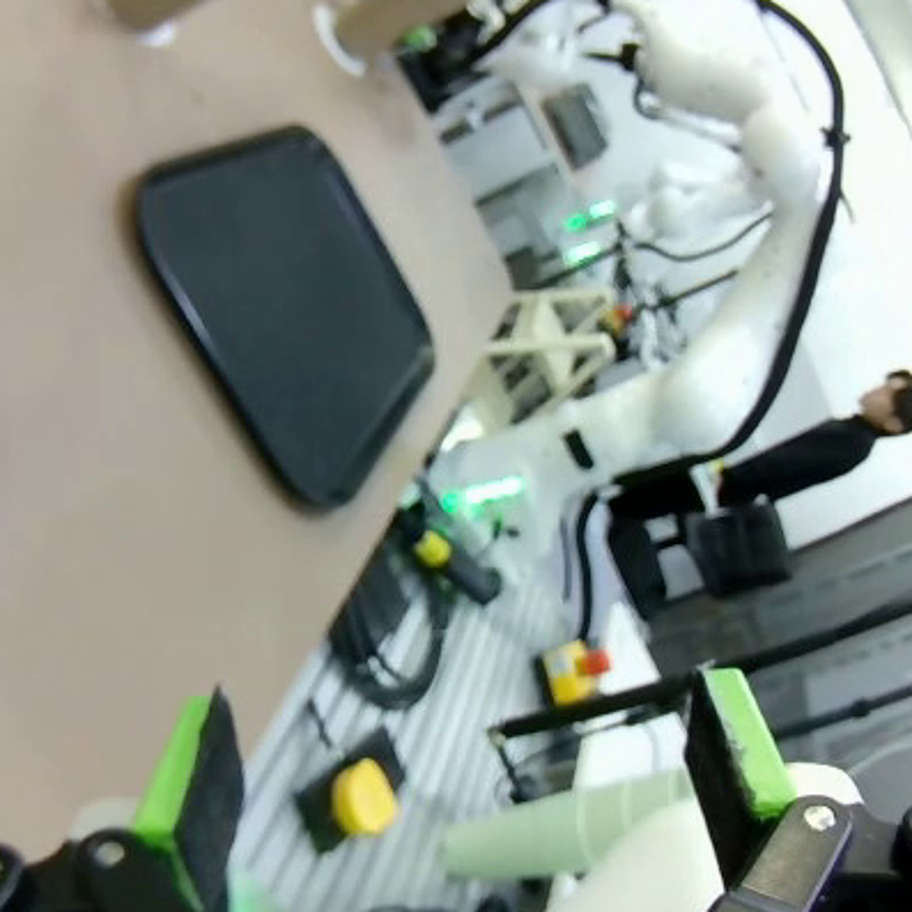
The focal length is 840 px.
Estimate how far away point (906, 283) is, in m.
3.51
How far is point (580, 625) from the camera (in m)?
1.26
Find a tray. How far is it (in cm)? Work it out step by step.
Location: (281, 311)
Opposite edges: (205, 150), (382, 454)
Size in the image = sqrt((382 - 205)^2 + (454 - 150)^2) = 352 px
Actual size ≈ 26.9 cm
Depth = focal length * actual size / size in the image = 840 * 26.9 / 352 = 64.2 cm
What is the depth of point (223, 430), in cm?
51.5
